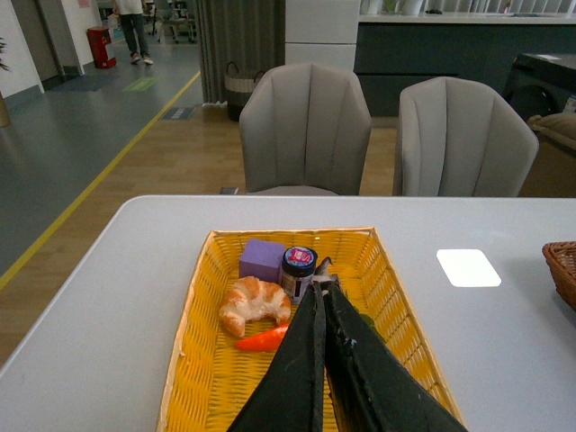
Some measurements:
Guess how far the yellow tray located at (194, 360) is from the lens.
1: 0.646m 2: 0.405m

2

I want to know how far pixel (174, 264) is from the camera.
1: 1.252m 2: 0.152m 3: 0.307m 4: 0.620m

4

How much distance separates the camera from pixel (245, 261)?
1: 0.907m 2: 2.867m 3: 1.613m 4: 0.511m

4

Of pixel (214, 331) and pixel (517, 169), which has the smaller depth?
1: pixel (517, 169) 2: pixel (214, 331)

2

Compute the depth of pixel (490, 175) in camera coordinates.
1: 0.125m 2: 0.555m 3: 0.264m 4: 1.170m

4

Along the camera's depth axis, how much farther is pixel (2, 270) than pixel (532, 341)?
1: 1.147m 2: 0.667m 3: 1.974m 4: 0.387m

1

